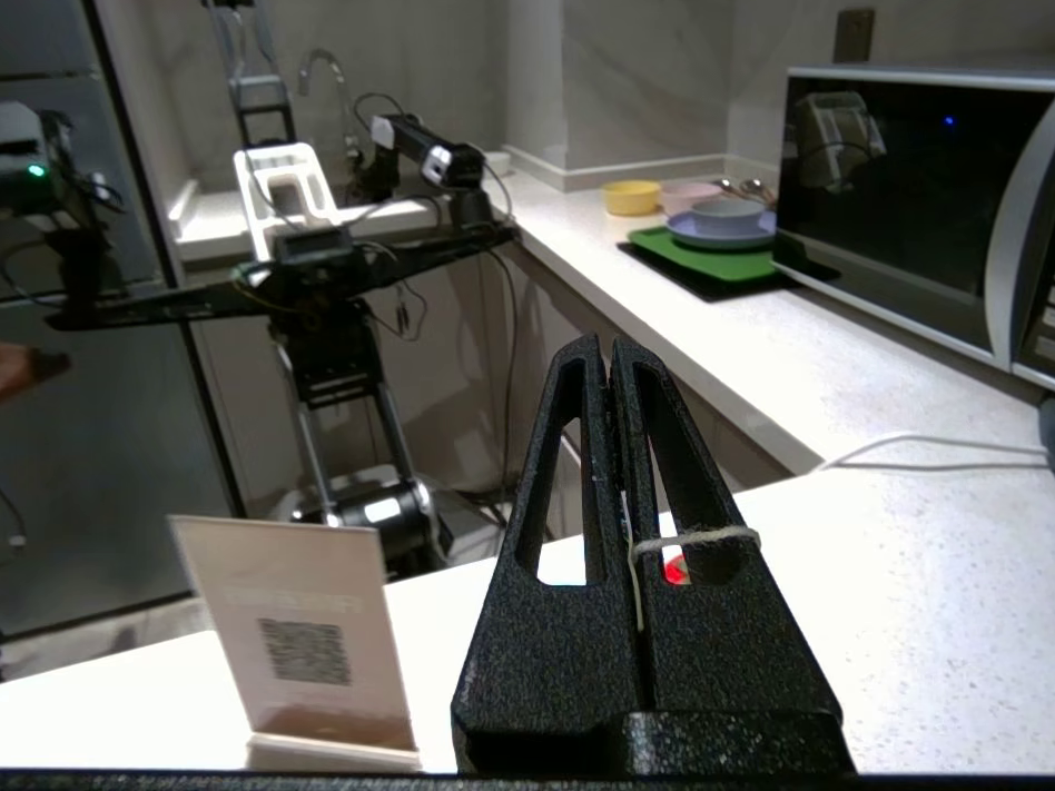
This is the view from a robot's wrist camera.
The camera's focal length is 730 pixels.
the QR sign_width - 0.04 metres
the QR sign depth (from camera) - 0.36 metres
